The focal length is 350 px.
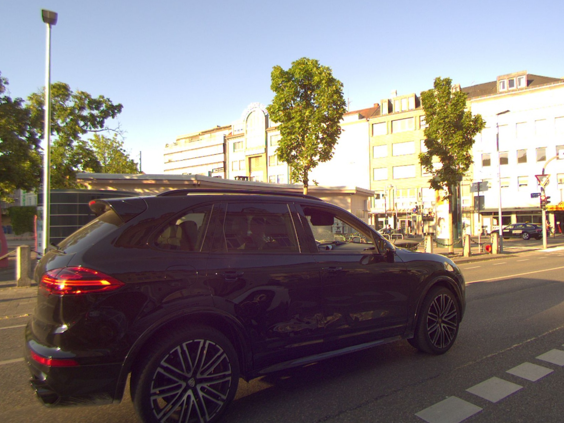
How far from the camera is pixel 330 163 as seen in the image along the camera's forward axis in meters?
55.1

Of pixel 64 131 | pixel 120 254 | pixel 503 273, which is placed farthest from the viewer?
pixel 64 131

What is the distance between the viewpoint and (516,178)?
42521 mm

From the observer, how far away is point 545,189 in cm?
4091

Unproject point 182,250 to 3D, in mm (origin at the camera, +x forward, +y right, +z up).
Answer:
(2727, -779, -294)

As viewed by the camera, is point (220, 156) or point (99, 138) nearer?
point (99, 138)

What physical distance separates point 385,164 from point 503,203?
1521 centimetres

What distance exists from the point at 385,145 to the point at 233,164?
2764 cm

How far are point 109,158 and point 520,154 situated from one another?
164 ft

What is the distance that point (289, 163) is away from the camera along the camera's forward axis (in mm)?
12192

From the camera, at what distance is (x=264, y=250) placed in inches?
117

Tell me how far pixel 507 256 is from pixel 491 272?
23.1 feet

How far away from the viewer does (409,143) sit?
48999 millimetres

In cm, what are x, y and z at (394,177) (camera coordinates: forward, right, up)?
(4986, 1571, 456)

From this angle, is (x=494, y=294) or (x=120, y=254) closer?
(x=120, y=254)

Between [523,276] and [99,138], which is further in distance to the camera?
[99,138]

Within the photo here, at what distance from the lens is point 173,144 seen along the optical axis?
7330cm

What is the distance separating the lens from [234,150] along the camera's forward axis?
64.6 m

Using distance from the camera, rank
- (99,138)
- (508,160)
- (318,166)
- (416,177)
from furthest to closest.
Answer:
1. (318,166)
2. (416,177)
3. (508,160)
4. (99,138)

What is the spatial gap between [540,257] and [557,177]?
3292 centimetres

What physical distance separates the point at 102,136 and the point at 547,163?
47.8 m

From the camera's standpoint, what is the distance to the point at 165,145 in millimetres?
74307

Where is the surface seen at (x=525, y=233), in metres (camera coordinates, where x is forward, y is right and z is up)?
(32.36, 22.03, -1.97)
